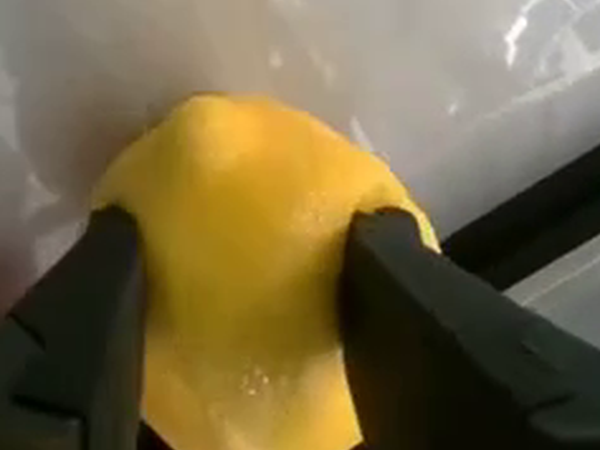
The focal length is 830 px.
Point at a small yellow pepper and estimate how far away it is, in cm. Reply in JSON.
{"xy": [241, 309], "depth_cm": 10.0}
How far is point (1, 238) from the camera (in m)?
0.13
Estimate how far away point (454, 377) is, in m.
0.07
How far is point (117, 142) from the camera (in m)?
0.13
